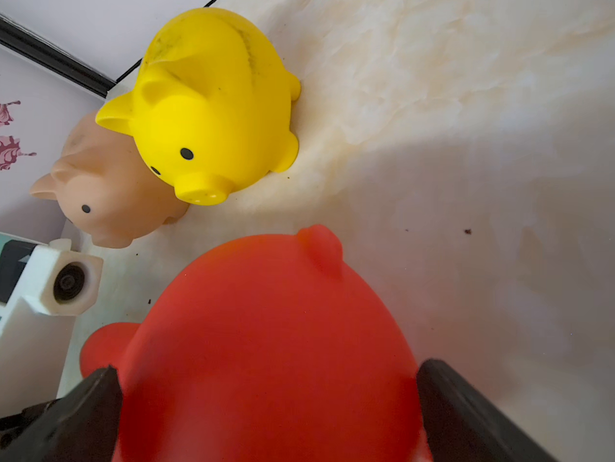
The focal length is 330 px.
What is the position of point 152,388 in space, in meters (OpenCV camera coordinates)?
(-0.044, 0.041, 0.093)

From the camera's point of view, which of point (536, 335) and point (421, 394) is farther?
point (536, 335)

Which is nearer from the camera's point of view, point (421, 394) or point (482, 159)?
point (421, 394)

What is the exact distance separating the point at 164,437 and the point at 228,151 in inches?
5.27

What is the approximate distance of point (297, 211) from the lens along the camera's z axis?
216 mm

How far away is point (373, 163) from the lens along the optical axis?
0.189 m

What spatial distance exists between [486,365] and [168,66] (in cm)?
18.5

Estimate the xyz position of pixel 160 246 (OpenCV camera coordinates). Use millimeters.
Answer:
(-149, 14, 317)

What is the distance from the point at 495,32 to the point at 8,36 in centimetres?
74.6

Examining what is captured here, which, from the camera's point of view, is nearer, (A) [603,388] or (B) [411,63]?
(A) [603,388]

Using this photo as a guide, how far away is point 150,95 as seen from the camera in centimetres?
16.1

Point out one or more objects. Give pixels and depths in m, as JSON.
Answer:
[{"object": "yellow piggy bank", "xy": [215, 108], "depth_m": 0.167}, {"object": "peach piggy bank", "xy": [103, 199], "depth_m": 0.240}]

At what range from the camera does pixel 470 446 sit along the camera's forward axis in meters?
0.083

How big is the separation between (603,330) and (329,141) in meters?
0.149

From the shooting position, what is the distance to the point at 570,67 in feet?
0.469

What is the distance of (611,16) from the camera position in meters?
0.138

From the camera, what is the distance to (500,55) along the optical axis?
0.161m

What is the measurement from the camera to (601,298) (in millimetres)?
124
